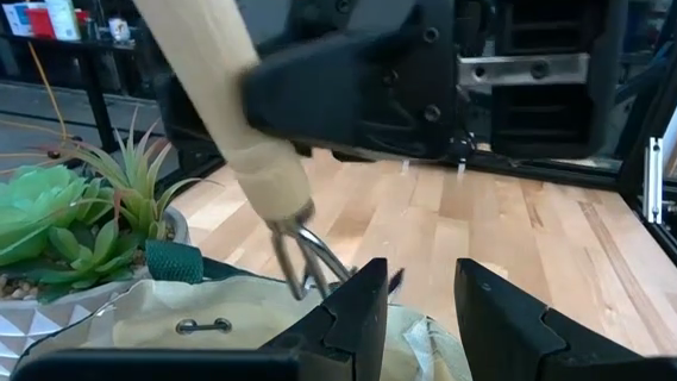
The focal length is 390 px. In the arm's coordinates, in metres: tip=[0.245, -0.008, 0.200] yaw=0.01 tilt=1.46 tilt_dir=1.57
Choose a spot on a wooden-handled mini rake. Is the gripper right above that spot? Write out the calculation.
Wooden-handled mini rake: pixel (255, 144)
Spot straight below the gripper: below the picture
Gap right in the picture ≈ -0.047 m
Gap up in the picture ≈ 0.004 m
Picture right, in the arm's axes = (cos(yaw), sin(yaw)) = (cos(0.01), sin(0.01)) = (1.000, 0.010)
Picture up, in the arm's axes = (-sin(yaw), cos(yaw)) = (-0.010, 1.000)
Move = gap right · picture right + gap up · picture up = -0.047 · (1.000, 0.010) + 0.004 · (-0.010, 1.000) = (-0.047, 0.004) m
Target = tip + move = (0.245, -0.008) + (-0.047, 0.004) = (0.198, -0.004) m
Distance to move = √((-0.047)² + 0.004²) = 0.047 m
Lined up (within 0.02 m)? 0.047 ≥ 0.02, so no
